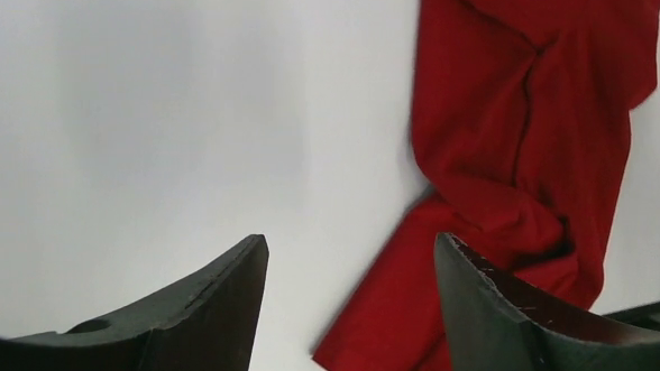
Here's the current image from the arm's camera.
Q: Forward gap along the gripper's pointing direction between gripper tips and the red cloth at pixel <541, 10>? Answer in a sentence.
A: Measured along the approach axis, the fingertips are short of the red cloth at pixel <541, 10> by 224mm.
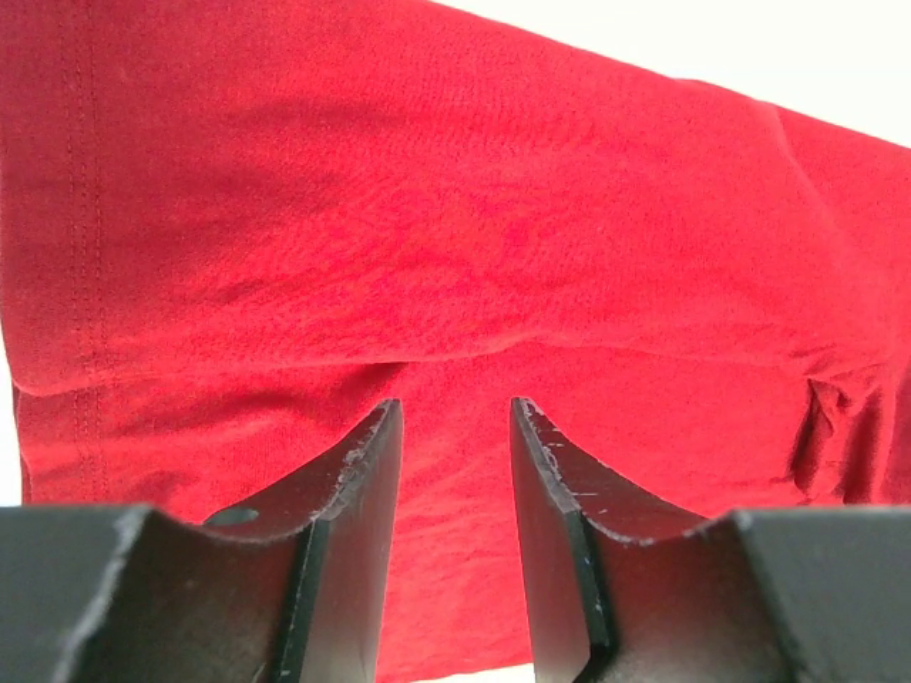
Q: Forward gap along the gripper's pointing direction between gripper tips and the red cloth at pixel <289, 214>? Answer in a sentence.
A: Measured along the approach axis, the fingertips are short of the red cloth at pixel <289, 214> by 79mm.
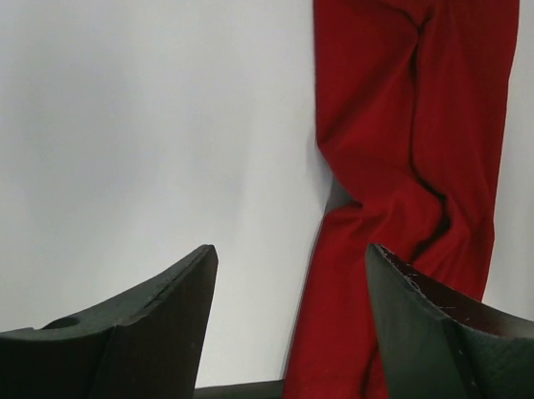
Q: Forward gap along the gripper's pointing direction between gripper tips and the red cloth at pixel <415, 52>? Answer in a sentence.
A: Measured along the approach axis, the fingertips are short of the red cloth at pixel <415, 52> by 230mm.
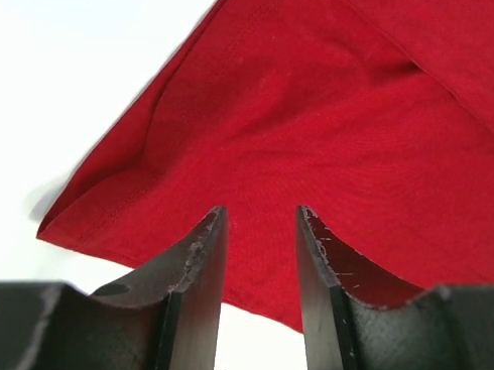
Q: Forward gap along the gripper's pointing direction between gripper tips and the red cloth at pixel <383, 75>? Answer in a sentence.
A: Measured along the approach axis, the fingertips are short of the red cloth at pixel <383, 75> by 145mm.
